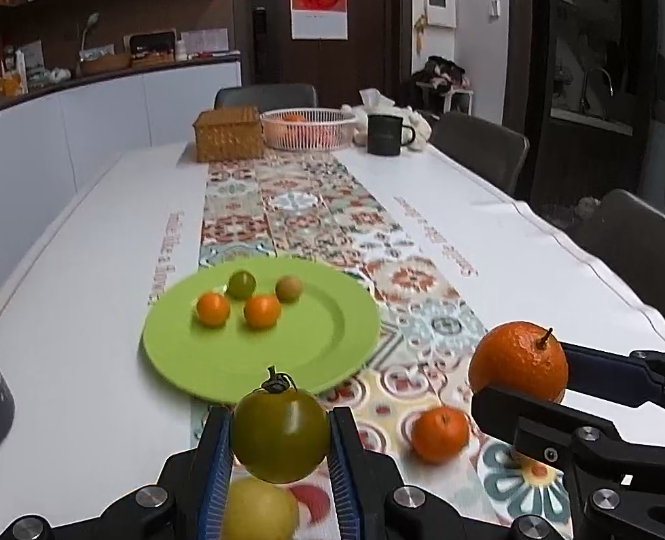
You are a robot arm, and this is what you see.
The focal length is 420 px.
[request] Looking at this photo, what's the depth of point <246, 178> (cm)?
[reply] Around 80.1 cm
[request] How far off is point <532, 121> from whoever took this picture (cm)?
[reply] Around 182.3 cm
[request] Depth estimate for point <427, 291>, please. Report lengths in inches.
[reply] Around 18.1 in
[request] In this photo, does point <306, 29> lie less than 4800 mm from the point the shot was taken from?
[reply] Yes
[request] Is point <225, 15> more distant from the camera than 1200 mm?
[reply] Yes
